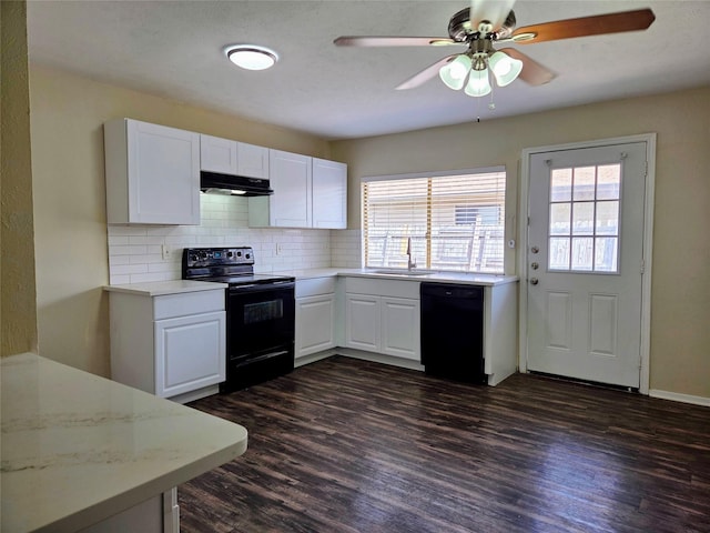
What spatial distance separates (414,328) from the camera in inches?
171

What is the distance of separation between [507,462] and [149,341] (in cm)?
243

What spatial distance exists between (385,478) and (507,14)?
2226 millimetres

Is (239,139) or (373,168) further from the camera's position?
(373,168)

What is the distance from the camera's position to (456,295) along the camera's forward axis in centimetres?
405

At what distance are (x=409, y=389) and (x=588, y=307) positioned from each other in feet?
5.46

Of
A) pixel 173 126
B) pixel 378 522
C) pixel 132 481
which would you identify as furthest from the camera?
pixel 173 126

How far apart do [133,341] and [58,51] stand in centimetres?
192

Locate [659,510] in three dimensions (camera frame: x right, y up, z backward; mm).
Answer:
(1406, -1124, -2170)

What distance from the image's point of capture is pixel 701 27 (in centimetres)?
246

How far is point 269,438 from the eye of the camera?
9.62 ft

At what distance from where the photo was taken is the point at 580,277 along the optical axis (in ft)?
13.1

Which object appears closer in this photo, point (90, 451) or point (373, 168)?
point (90, 451)

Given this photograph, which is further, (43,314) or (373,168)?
(373,168)

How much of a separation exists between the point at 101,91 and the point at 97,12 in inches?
48.3

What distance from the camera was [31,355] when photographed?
1017 millimetres

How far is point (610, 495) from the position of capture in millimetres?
2289

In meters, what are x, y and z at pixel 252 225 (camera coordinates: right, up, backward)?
(-1.00, 0.40, -4.59)

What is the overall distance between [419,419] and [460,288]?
49.1 inches

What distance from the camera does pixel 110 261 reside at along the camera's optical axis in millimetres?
3527

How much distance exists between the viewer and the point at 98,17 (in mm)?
2393

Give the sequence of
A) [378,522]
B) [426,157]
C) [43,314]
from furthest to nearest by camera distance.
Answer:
1. [426,157]
2. [43,314]
3. [378,522]

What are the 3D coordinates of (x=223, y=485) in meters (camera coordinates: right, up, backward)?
(-0.67, -1.11, -2.38)
